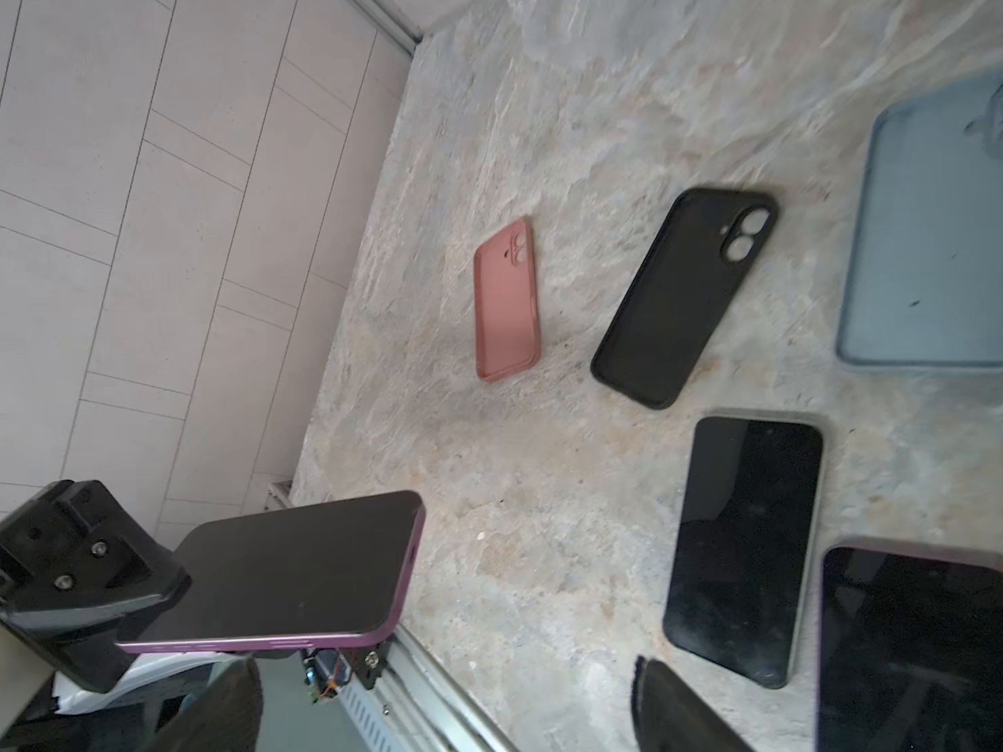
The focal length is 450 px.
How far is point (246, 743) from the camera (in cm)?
8.4
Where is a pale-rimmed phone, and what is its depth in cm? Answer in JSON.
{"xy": [742, 546], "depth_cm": 27.9}
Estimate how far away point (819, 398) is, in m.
0.27
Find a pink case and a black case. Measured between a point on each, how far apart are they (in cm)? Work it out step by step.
Pink case: pixel (505, 300), depth ≈ 47.2 cm
Black case: pixel (683, 292), depth ≈ 33.7 cm
Difference in the image plane ≈ 11.6 cm
Depth difference = 47.2 - 33.7 = 13.5 cm
Straight-line distance = √(difference in the image plane² + depth difference²) = √(11.6² + 13.5²) = 17.8 cm
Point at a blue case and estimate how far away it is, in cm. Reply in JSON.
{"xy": [950, 223], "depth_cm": 24.1}
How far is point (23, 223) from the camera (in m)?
0.55
